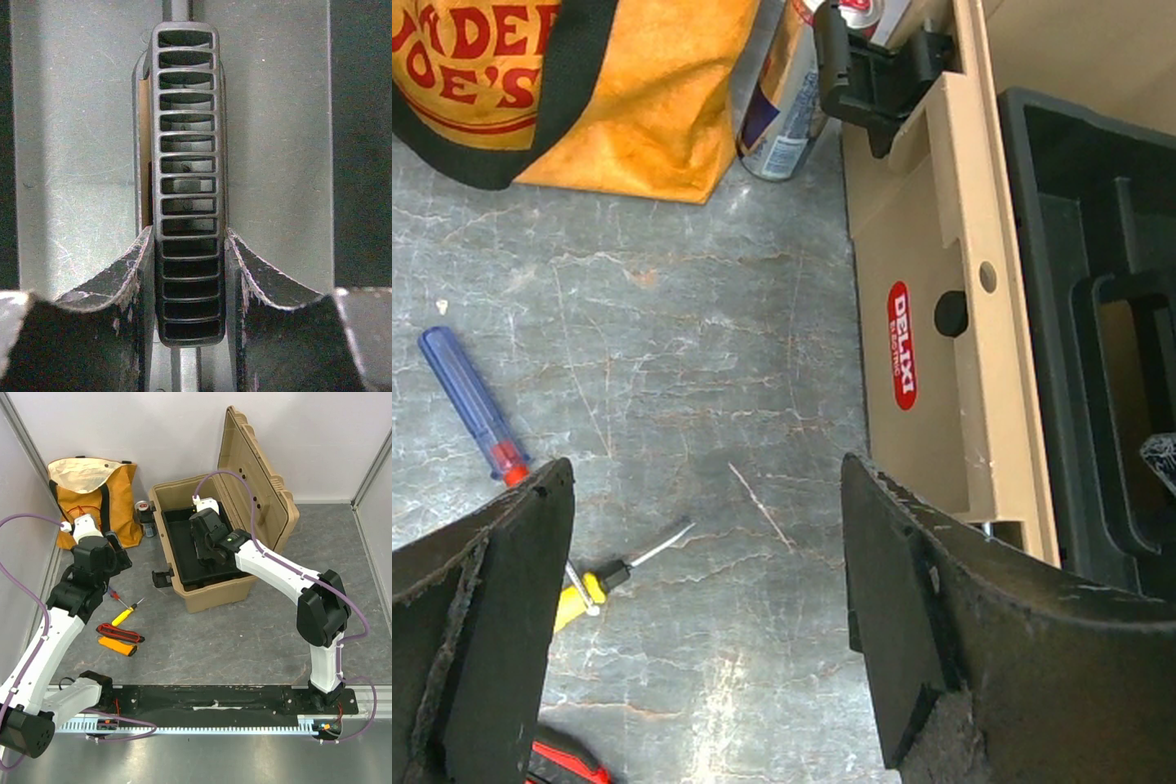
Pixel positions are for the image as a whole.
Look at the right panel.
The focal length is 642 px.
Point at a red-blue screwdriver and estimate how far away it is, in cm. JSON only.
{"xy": [469, 406], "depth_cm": 36.0}
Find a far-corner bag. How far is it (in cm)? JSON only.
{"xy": [510, 98], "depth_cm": 32.8}
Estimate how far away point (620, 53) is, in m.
0.34
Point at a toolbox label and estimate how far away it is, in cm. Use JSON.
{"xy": [904, 343], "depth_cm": 37.6}
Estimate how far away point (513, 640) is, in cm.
10.3
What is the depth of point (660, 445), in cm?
40.0
